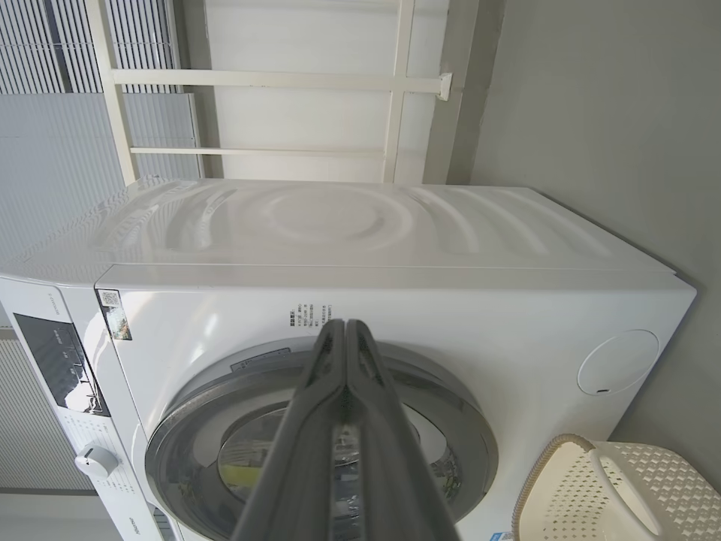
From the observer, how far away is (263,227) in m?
0.493

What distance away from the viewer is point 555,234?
1.718 feet

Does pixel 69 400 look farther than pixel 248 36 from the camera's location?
No

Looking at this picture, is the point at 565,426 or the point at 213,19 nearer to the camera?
the point at 565,426

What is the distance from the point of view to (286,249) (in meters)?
0.440

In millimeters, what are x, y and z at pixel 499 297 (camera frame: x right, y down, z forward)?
(144, 29, 390)

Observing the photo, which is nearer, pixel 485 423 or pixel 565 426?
pixel 485 423

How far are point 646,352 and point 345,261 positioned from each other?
0.373 meters

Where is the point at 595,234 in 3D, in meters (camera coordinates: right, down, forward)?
(0.325, -0.049, 0.526)

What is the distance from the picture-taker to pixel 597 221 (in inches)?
23.23

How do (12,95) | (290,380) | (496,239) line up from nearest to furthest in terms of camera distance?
1. (290,380)
2. (496,239)
3. (12,95)

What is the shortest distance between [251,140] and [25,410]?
152.2 cm

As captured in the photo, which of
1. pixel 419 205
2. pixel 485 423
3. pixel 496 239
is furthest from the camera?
pixel 419 205

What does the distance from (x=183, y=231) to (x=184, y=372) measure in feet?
0.598

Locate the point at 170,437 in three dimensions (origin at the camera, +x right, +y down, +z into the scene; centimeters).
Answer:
(-21.1, 18.6, 38.9)

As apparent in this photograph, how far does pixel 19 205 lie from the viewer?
3.387 feet

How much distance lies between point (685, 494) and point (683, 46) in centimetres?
50.6

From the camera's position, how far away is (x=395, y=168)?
1.132 metres

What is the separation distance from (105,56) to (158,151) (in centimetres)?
25.5

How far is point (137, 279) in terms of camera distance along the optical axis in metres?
0.361

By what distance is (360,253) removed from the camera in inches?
17.32

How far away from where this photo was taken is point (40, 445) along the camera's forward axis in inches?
59.88

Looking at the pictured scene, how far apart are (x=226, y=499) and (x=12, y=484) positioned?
2.046 meters
